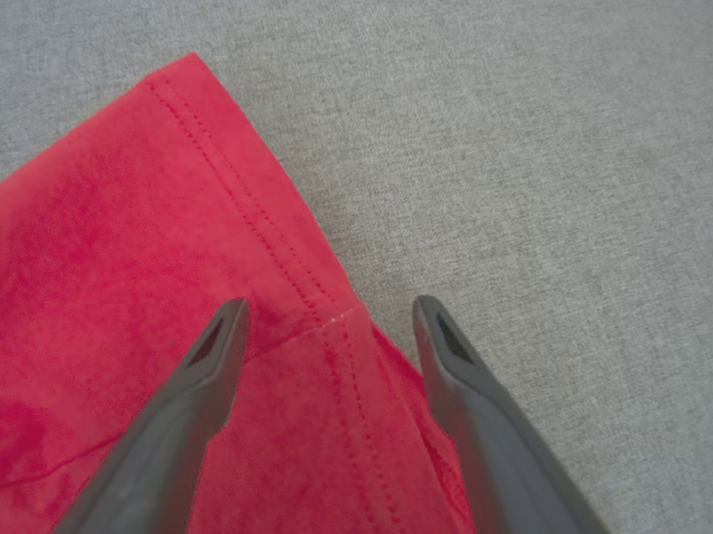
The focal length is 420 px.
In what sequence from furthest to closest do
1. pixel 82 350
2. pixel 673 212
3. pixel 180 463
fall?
pixel 673 212 → pixel 82 350 → pixel 180 463

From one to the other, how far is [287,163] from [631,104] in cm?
13.8

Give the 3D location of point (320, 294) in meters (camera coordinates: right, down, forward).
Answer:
(-0.010, 0.008, 0.115)

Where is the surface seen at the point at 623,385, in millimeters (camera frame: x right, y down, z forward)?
(86, 38, 130)

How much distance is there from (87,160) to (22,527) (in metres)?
0.10

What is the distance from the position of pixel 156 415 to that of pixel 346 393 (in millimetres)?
51

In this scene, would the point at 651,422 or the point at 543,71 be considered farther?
the point at 543,71

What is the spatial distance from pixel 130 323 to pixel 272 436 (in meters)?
0.05

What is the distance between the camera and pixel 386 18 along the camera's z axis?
0.541ft

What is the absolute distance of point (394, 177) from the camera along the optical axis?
0.466ft

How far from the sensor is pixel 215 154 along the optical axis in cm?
12.8

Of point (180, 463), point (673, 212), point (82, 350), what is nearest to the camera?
point (180, 463)

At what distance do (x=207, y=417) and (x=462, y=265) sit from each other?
92 millimetres

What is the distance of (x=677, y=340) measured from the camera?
0.451 ft

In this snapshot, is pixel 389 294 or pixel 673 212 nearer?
pixel 389 294

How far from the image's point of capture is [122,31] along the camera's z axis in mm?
151

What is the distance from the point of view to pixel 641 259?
14.5 centimetres

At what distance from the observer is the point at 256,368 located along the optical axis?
0.365 ft

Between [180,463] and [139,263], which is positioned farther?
[139,263]

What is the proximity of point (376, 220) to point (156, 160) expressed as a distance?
7.2 cm

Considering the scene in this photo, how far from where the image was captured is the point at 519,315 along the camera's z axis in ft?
0.43

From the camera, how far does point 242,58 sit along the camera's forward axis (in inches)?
5.95

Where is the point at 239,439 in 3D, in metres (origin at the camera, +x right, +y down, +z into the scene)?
(-0.031, 0.046, 0.106)
